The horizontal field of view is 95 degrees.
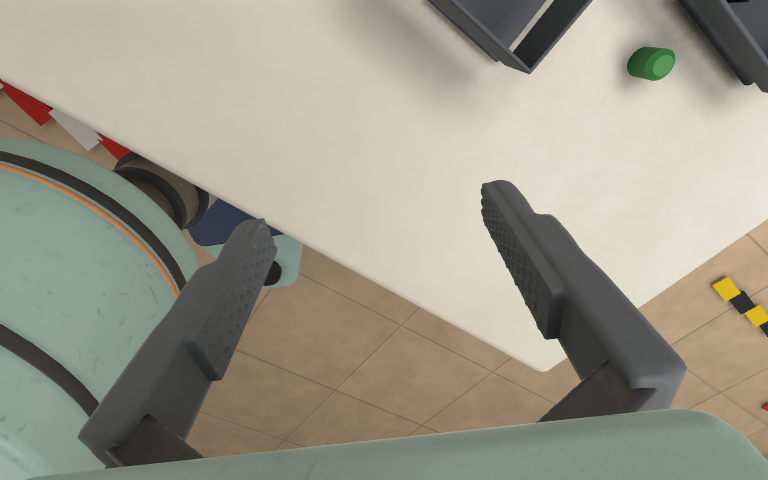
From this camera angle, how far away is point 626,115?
335 millimetres

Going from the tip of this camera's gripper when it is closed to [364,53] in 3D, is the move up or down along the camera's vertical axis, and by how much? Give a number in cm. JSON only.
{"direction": "up", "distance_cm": 15.3}

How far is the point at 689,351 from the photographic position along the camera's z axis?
64.90 inches

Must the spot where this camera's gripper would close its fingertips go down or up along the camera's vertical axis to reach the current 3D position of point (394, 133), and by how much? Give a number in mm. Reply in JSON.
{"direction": "up", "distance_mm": 95}

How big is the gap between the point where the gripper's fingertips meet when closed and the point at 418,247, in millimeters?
281

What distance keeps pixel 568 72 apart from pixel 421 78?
0.131 meters

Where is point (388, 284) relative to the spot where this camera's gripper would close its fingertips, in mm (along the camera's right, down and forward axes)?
(9, 64, 306)

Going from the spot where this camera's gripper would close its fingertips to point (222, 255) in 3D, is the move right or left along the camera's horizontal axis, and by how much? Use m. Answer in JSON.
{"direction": "left", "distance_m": 0.048}

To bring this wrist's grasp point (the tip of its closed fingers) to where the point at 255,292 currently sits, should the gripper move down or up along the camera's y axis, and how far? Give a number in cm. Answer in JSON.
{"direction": "down", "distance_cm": 2.5}

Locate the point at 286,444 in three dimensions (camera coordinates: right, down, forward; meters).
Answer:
(-0.557, 1.169, 2.020)

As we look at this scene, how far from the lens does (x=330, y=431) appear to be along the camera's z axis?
6.419ft

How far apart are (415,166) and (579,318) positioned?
30.1cm

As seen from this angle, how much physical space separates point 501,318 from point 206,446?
2.216 meters

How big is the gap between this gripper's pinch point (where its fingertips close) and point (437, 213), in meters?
0.262

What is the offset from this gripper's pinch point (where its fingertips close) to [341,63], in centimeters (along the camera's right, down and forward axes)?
(-3.3, -14.6, 17.4)

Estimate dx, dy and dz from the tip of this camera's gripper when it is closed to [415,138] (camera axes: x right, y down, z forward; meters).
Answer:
(0.034, -0.091, 0.209)

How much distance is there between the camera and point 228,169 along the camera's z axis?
14.09 inches

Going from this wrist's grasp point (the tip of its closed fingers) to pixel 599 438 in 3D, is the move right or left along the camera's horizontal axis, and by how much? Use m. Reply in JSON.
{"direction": "right", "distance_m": 0.026}

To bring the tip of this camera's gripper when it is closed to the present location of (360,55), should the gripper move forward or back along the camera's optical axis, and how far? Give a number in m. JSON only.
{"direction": "forward", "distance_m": 0.171}

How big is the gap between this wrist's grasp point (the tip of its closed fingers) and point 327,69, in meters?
0.231
